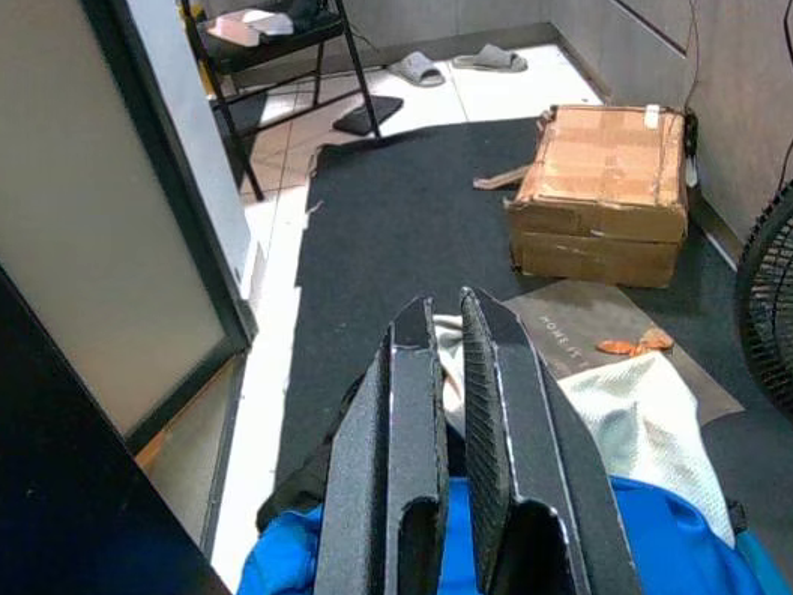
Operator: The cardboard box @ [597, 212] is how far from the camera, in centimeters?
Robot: 112.3 cm.
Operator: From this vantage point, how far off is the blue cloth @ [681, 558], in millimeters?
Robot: 302 mm.
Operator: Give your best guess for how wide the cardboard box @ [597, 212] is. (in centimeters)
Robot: 29.3 cm.
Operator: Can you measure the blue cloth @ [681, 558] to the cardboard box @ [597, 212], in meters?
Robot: 0.886 m.
